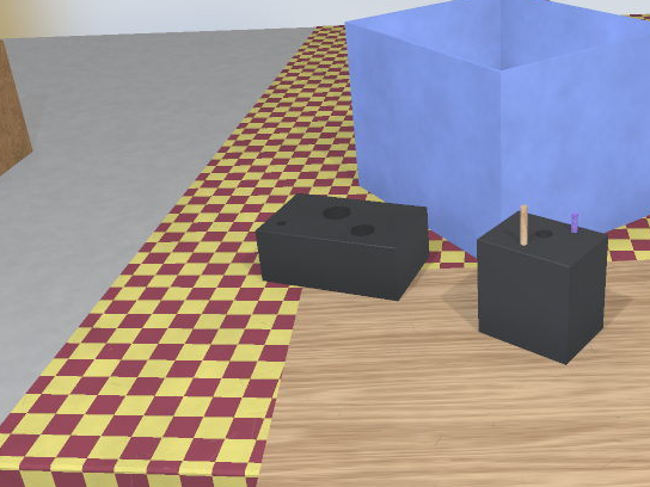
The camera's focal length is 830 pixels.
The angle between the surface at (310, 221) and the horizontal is 0°.
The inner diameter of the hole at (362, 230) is 21 millimetres.
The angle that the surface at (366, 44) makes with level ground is 90°.
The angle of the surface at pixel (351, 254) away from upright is 0°.
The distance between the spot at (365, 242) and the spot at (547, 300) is 160 millimetres.
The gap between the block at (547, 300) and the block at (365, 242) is 77 millimetres.
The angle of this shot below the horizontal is 27°.
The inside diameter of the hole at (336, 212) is 26 millimetres.
